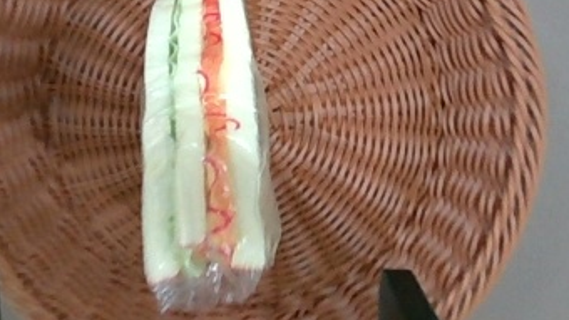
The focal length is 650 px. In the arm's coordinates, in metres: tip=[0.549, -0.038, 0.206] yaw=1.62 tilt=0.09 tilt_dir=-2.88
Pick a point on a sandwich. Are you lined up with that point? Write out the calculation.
Sandwich: at (199, 148)
Spot straight below the gripper: (215, 182)
Gap right in the picture ~ -0.006 m
Gap up in the picture ~ 0.012 m
Picture right, in the arm's axes = (cos(yaw), sin(yaw)) = (cos(1.62), sin(1.62)) = (-0.049, 0.999)
Picture up, in the arm's axes = (-sin(yaw), cos(yaw)) = (-0.999, -0.049)
Move = gap right * picture right + gap up * picture up = -0.006 * (-0.049, 0.999) + 0.012 * (-0.999, -0.049) = (-0.012, -0.007) m
New position = tip + move = (0.549, -0.038) + (-0.012, -0.007) = (0.537, -0.045) m
Distance to move = sqrt((-0.012)**2 + (-0.007)**2) = 0.014 m
Lined up (within 0.02 m)? 0.014 < 0.02, so yes
